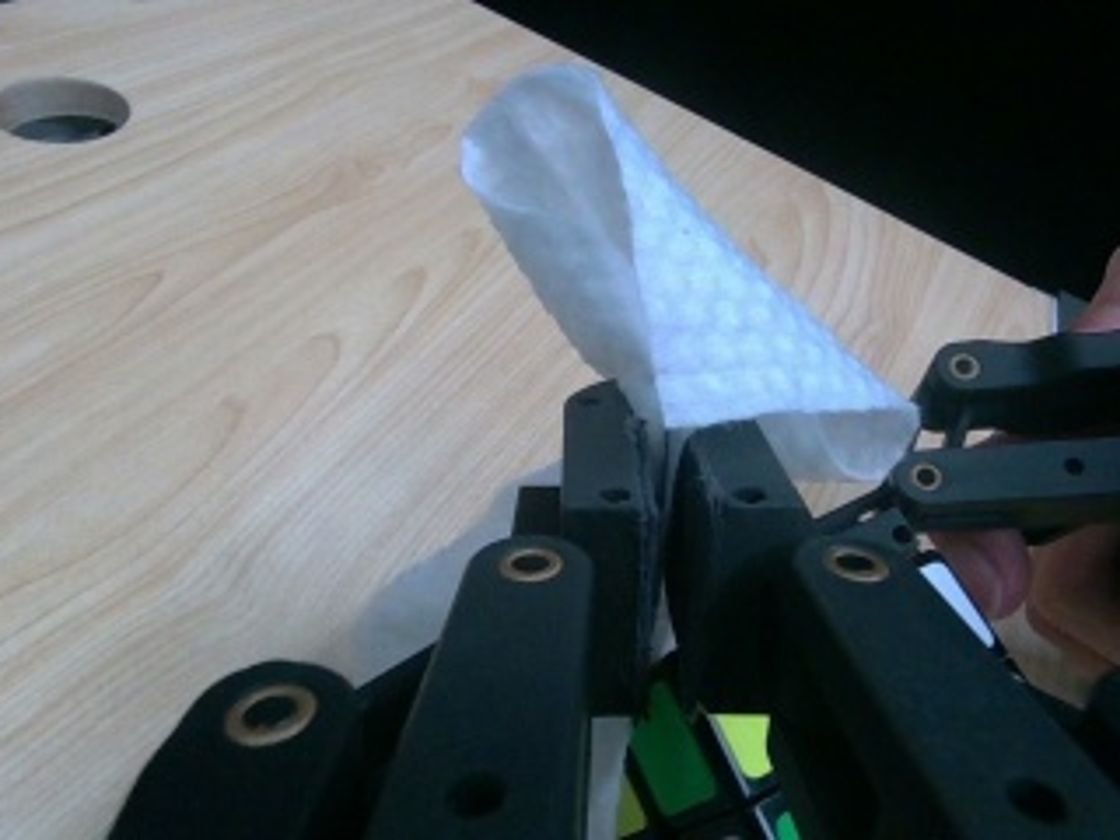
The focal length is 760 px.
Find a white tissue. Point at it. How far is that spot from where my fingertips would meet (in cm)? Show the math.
Where the fingertips would meet: at (642, 471), depth ~ 11.4 cm
White tissue: at (684, 323), depth ~ 9.8 cm
Forward = object depth - fingertip depth = 9.8 - 11.4 = -1.6 cm
Right of the fingertips ~ 0.4 cm
Down from the fingertips ~ -2.0 cm
Straight-line distance = sqrt(forward**2 + right**2 + down**2) = sqrt((-1.6)**2 + 0.4**2 + (-2.0)**2) = 2.6 cm
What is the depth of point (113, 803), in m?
0.165
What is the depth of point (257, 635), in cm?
19.5
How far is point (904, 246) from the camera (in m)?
0.395
